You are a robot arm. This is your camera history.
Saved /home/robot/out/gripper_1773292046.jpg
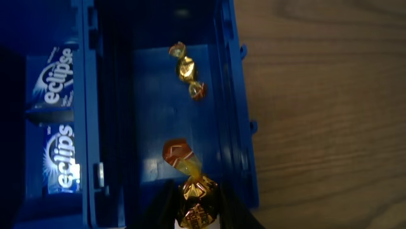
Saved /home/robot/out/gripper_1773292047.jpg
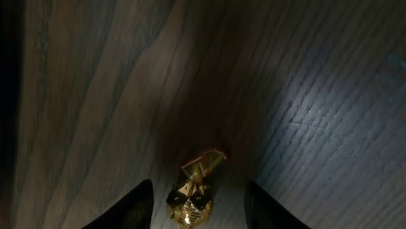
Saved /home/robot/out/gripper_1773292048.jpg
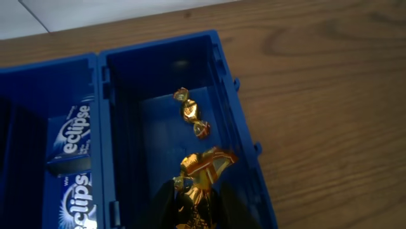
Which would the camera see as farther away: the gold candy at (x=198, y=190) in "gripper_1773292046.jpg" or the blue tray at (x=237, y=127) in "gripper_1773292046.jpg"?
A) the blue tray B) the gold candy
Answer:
A) the blue tray
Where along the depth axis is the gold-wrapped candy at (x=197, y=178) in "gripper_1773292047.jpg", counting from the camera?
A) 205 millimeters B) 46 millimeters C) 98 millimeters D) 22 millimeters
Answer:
C) 98 millimeters
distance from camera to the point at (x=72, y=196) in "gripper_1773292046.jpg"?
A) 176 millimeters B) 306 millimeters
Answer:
A) 176 millimeters
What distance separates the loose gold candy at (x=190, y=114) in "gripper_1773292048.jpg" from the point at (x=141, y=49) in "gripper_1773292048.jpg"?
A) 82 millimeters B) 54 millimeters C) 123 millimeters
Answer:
A) 82 millimeters
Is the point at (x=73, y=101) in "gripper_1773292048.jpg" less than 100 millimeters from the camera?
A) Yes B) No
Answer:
B) No
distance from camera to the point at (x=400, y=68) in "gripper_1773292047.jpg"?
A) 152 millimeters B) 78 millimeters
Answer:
B) 78 millimeters
